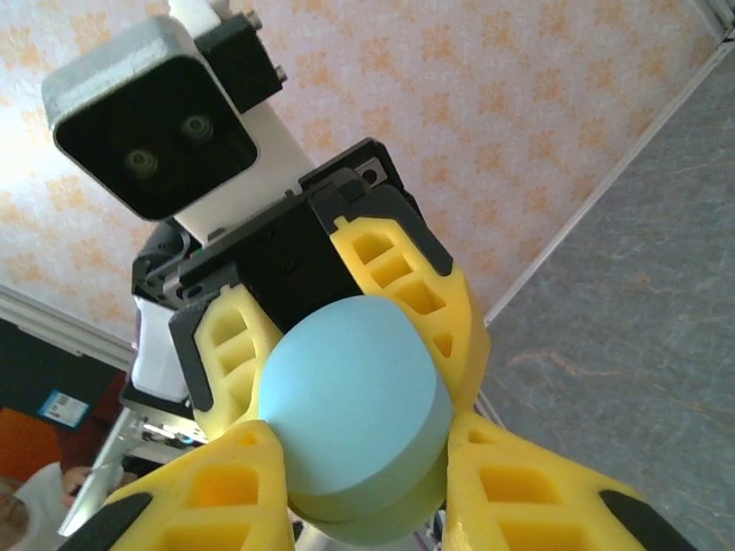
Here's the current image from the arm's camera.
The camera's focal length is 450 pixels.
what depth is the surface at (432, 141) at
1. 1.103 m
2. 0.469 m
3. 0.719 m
3. 0.719 m
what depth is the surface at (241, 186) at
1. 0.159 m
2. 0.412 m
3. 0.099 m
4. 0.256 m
1. 0.159 m
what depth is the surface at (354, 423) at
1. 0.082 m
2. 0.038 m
1. 0.082 m
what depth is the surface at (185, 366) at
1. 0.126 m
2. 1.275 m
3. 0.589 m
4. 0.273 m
1. 0.126 m
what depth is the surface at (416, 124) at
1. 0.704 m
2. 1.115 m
1. 0.704 m
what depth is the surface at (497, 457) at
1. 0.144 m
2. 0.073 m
2. 0.073 m
